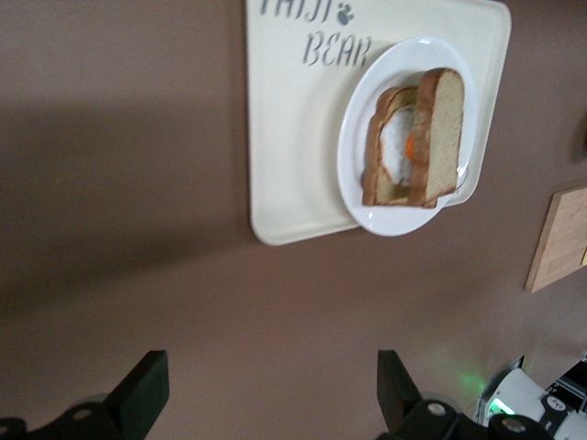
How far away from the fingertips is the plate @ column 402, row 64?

35.7 centimeters

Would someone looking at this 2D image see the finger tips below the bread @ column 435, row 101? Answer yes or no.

yes

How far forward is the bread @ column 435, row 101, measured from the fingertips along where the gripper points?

19.9 centimeters

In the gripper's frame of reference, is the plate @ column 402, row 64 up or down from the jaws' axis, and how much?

up 21.9 centimeters

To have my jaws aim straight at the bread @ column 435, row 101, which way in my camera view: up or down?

up

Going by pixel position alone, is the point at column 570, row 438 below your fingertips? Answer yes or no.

yes

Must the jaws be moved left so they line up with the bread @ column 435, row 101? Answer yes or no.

no

